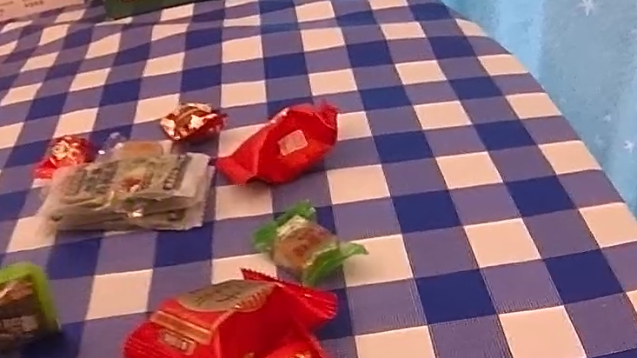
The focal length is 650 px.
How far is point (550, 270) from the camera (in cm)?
26.0
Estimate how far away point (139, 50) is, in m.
0.461
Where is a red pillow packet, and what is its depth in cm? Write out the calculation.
Pixel: (302, 132)
Opposite edges: (236, 183), (334, 108)
Apparent size = √((334 - 236)² + (183 - 108)²) = 123 px
Actual size ≈ 6.0 cm
Depth = focal length × actual size / apparent size = 650 × 6.0 / 123 = 31.7 cm
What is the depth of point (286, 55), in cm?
42.5
